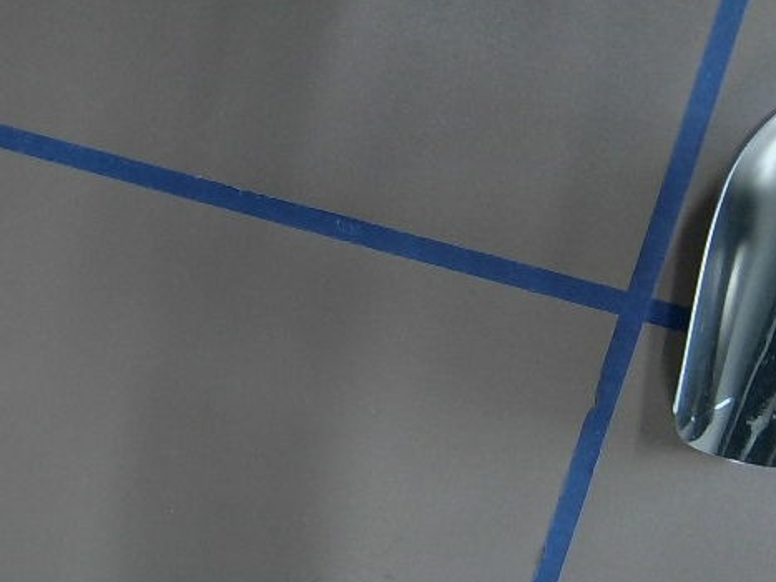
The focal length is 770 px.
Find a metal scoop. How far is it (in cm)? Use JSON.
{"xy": [748, 406], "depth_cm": 29.4}
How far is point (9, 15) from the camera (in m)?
0.329
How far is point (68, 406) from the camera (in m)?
0.340
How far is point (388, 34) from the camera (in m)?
0.312
